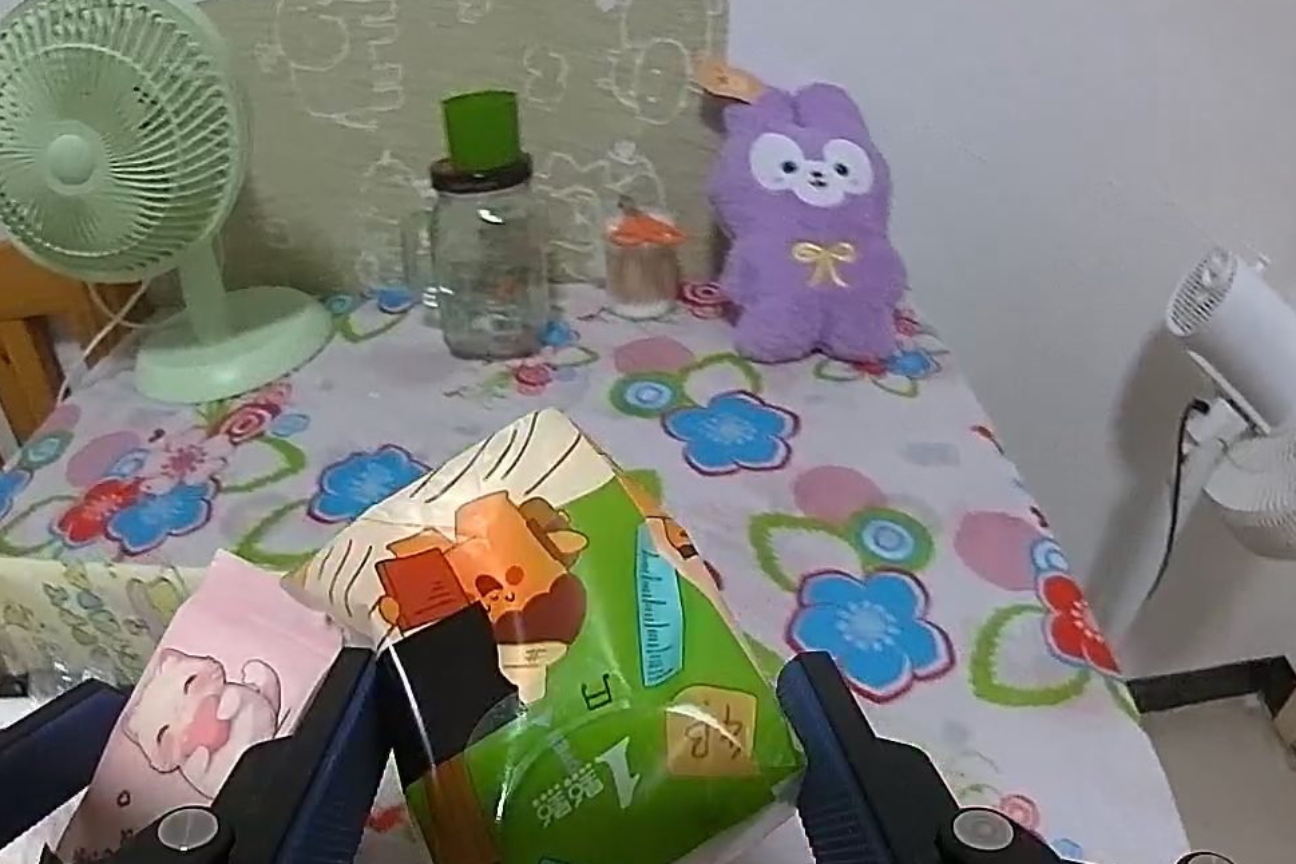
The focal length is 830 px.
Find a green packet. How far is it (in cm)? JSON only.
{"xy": [631, 753], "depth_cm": 10.1}
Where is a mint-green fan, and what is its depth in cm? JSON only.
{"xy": [104, 131], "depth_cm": 40.6}
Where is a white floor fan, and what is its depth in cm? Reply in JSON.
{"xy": [1277, 439], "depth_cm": 52.0}
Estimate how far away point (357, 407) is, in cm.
54.4
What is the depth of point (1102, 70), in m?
0.550
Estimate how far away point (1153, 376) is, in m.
0.714
